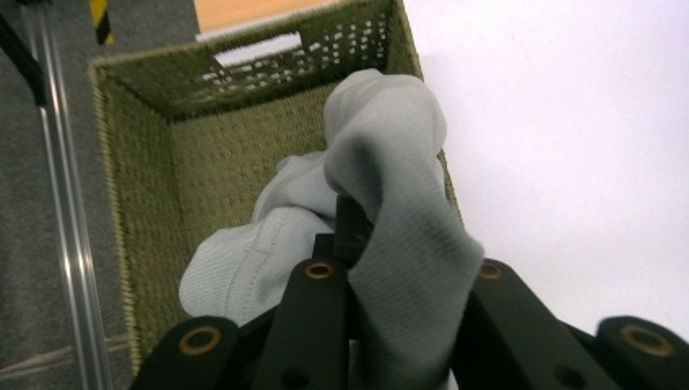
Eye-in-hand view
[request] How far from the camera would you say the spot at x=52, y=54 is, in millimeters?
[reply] ~1101mm
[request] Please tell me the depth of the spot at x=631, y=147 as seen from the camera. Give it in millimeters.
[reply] ~374mm
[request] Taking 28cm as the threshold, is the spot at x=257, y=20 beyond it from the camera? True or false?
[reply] true
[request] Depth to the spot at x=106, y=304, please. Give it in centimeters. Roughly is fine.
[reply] ~102cm
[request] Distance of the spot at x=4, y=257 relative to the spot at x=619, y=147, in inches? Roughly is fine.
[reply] ~59in
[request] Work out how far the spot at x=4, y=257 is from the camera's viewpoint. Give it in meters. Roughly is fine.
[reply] ~1.05m
